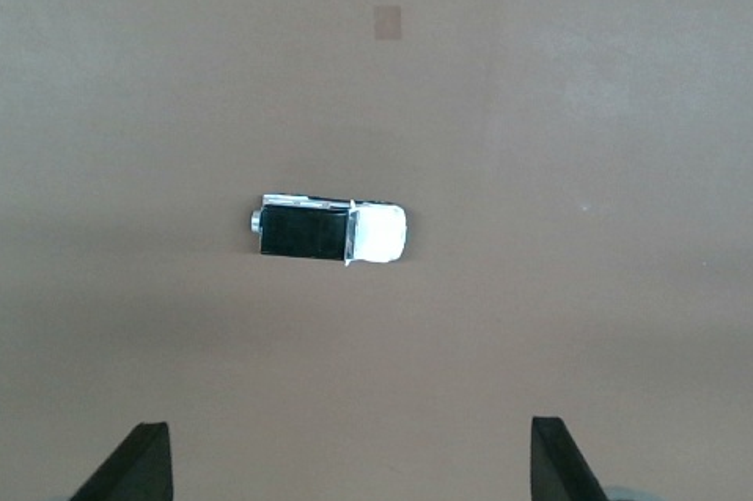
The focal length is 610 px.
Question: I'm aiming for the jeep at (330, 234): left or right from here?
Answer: left

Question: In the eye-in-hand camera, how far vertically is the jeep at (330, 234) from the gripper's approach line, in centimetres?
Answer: up: 0.4 cm

